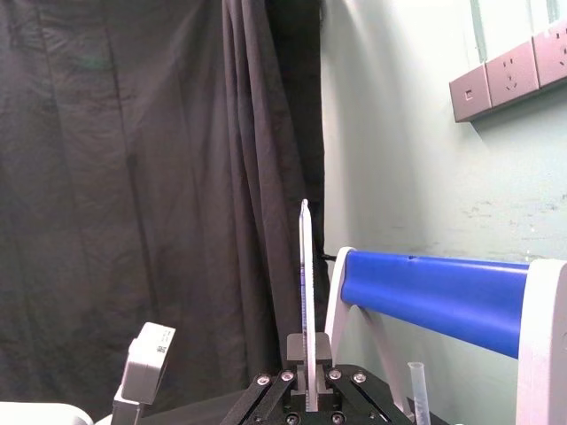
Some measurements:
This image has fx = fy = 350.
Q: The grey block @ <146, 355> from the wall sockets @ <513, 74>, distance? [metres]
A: The direct distance between the grey block @ <146, 355> and the wall sockets @ <513, 74> works out to 0.683 m.
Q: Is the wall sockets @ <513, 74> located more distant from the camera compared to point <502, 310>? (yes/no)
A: Yes
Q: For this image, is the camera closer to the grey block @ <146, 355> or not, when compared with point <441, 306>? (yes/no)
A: Yes
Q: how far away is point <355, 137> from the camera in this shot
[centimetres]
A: From where the picture was taken, point <355, 137> is about 112.4 cm away.
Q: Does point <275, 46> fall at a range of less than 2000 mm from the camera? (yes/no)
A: Yes
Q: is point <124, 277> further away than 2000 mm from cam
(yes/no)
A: No
